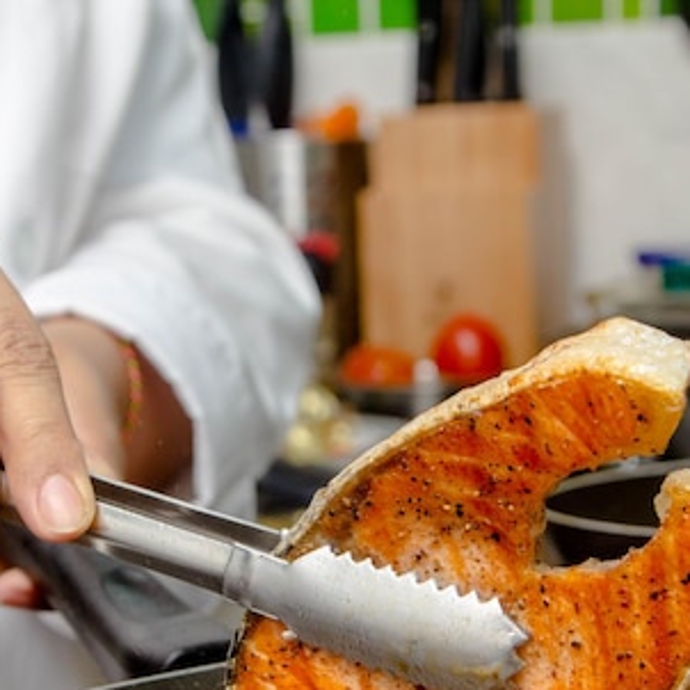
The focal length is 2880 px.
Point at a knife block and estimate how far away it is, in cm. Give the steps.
Position in the image: (451, 225)
Edges: (423, 355), (469, 103)
Size in the image = sqrt((469 - 423)^2 + (355 - 103)^2) = 256 px
True size: about 20.9 cm
Depth = focal length * true size / size in the image = 2880 * 20.9 / 256 = 235.1 cm
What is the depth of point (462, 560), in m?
1.082
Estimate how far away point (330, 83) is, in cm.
256.5
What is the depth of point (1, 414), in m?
1.091
